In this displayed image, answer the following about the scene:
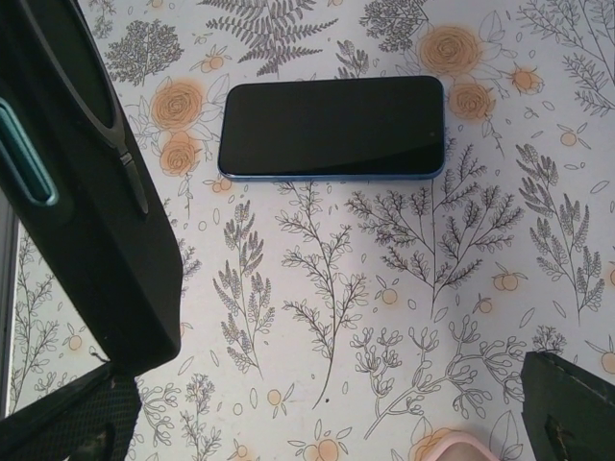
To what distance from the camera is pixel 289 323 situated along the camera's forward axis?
250 mm

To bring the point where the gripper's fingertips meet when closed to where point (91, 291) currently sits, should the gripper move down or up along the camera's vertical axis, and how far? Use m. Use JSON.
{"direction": "up", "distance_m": 0.023}

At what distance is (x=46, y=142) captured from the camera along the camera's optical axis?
0.074 meters

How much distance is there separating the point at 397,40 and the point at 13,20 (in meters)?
0.261

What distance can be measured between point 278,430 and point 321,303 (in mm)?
76

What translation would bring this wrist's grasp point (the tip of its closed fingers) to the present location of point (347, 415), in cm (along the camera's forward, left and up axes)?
(13.6, -1.6, -7.0)

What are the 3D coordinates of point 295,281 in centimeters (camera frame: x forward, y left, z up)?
(25.5, 0.7, -3.2)

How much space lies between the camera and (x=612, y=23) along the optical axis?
263 millimetres

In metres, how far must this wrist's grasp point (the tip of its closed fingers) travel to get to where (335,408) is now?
0.153

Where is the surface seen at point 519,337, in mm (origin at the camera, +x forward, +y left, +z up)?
(225, -119, -60)

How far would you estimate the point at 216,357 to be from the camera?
25.2cm

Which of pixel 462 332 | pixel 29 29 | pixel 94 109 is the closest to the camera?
pixel 29 29

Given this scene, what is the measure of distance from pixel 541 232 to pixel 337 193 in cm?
12.5

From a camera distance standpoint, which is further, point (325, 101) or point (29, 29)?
point (325, 101)

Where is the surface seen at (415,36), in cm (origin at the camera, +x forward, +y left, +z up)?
(28.5, -7.6, 13.6)

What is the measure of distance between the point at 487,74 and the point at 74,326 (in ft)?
1.045

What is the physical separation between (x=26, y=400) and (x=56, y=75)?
266 mm

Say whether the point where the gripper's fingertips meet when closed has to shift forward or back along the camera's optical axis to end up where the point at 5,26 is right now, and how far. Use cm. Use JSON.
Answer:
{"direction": "back", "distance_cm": 2.5}

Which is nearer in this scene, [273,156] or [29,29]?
[29,29]

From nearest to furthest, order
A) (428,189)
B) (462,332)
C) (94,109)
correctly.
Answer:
(94,109) < (462,332) < (428,189)

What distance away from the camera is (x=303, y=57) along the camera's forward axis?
0.971 ft

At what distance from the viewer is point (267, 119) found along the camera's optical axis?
0.279m

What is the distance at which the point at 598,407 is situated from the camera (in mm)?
67

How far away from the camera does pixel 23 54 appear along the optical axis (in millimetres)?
72

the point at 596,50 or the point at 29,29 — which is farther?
the point at 596,50

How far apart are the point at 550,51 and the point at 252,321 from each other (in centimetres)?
26.1

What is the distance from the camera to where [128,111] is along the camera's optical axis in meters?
0.310
